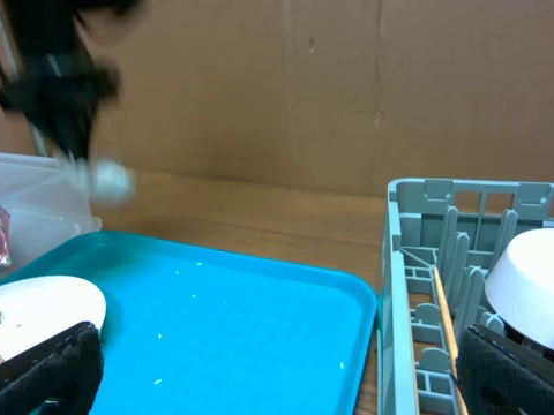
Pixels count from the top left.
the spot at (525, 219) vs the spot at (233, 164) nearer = spot at (525, 219)
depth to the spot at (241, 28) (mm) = 603
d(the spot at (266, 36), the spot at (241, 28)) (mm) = 45
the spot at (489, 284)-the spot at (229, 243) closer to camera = spot at (489, 284)
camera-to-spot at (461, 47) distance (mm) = 496
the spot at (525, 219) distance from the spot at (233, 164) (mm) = 487
